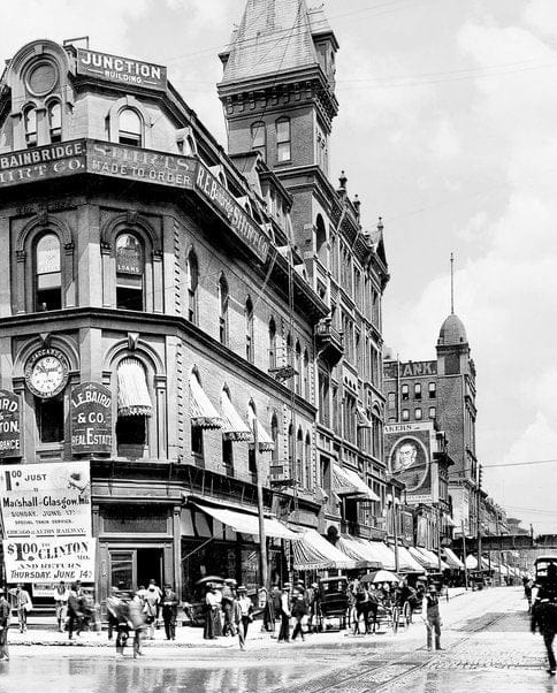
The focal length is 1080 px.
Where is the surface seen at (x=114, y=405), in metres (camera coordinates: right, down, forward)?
(-5.77, 2.08, 37.83)

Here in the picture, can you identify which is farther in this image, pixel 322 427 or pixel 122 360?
pixel 322 427

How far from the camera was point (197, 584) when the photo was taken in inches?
1567

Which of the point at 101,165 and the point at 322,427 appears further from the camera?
the point at 322,427

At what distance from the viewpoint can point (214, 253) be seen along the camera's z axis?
45441 mm

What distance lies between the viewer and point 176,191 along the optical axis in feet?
131

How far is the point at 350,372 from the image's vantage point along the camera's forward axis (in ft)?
242

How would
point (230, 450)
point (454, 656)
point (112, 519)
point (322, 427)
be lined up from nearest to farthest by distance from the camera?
point (454, 656) → point (112, 519) → point (230, 450) → point (322, 427)

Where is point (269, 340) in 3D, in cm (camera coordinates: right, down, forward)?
(-44, -31, 5387)

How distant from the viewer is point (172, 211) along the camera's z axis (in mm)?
40397

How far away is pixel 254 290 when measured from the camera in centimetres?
5087

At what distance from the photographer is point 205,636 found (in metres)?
33.1

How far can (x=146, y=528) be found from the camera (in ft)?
125

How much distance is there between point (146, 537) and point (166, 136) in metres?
15.2

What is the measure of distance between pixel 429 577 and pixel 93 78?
43.8 metres

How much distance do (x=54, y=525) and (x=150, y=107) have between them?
16176 mm

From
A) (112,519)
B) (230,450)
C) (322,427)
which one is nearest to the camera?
(112,519)

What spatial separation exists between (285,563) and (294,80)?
28.0 metres

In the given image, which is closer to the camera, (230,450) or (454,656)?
(454,656)

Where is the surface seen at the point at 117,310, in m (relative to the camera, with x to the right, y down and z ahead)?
(-5.68, -1.29, 38.23)

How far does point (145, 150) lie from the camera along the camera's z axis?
128 ft

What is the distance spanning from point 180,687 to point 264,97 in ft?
167

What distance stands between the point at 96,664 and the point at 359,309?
5523 cm
